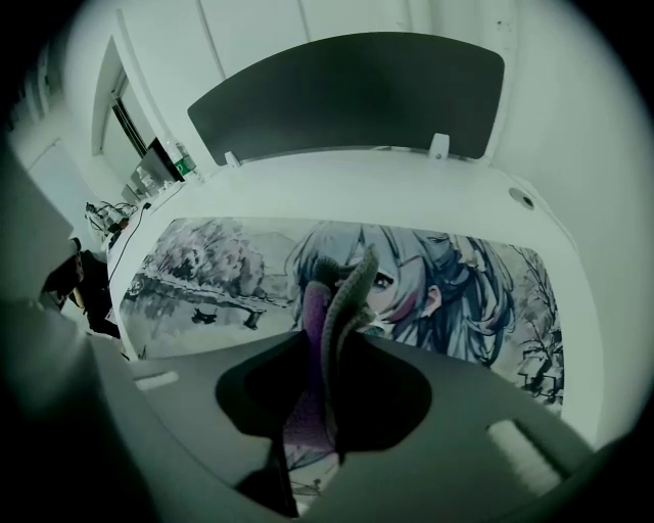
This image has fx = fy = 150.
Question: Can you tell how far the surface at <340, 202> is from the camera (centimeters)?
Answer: Looks like 22.4 centimeters.

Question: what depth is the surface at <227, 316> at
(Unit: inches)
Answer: It's about 5.9 inches away.

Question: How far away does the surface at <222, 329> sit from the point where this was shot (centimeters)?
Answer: Close to 14.1 centimeters.

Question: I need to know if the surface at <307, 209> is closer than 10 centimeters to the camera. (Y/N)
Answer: N

